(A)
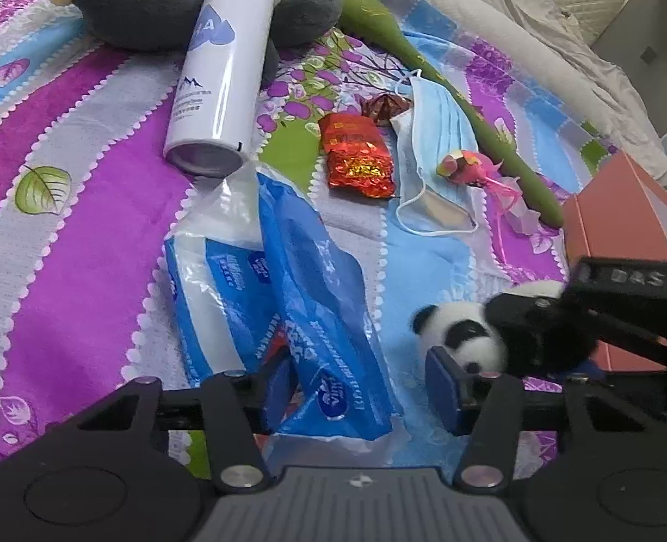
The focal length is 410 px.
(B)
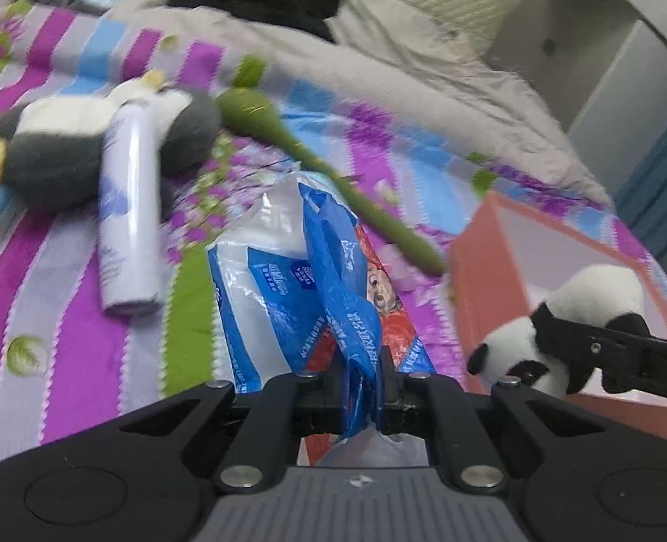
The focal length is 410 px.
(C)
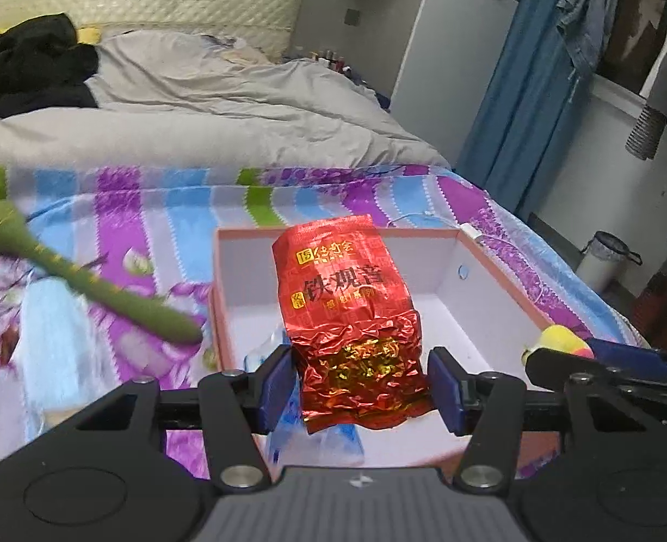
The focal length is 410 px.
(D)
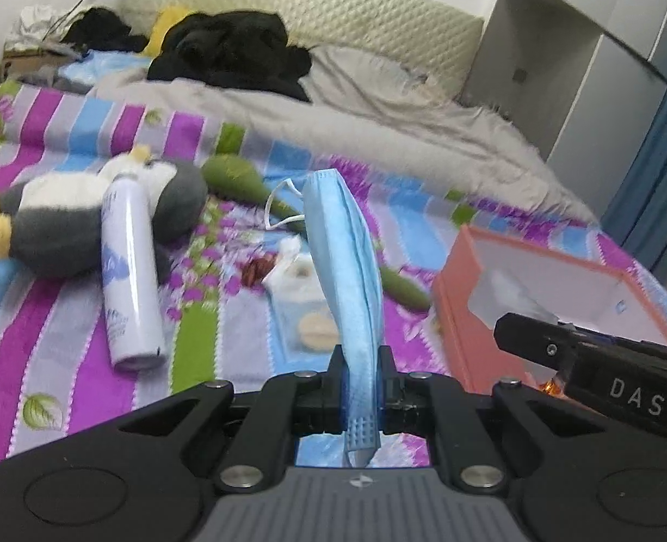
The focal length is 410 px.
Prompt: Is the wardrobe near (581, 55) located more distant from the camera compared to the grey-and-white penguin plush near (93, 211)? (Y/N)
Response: Y.

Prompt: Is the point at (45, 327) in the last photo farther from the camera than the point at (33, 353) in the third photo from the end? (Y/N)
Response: Y.

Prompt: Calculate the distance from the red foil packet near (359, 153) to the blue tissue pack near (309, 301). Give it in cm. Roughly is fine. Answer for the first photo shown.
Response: 20 cm.

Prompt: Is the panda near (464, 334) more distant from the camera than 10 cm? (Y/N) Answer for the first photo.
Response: Y.

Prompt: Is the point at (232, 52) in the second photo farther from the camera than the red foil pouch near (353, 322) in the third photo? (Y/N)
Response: Y.

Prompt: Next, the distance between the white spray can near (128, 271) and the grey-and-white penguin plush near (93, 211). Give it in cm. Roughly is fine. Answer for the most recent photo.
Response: 10 cm.

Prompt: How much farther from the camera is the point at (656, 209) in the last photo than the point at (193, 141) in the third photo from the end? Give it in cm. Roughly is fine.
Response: 139 cm.

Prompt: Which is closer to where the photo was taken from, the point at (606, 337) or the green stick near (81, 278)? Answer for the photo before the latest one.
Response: The green stick near (81, 278).

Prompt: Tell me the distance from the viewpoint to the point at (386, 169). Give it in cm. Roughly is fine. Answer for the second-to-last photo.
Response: 88 cm.

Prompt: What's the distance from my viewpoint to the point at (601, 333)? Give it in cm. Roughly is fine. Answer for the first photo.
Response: 15 cm.

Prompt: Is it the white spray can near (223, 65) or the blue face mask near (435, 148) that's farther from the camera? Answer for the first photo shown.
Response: The blue face mask.

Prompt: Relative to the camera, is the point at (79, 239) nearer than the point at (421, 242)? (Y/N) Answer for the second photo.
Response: Y.

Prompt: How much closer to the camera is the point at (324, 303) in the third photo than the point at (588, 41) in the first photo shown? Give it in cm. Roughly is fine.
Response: 135 cm.

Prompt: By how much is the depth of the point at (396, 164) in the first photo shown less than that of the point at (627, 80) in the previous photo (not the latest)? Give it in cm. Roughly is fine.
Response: 122 cm.

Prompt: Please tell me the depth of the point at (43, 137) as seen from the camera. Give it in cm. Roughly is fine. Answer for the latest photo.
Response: 61 cm.

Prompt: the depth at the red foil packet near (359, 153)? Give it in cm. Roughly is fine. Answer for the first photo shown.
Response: 32 cm.

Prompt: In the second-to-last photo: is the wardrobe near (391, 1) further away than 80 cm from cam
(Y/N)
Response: Y.

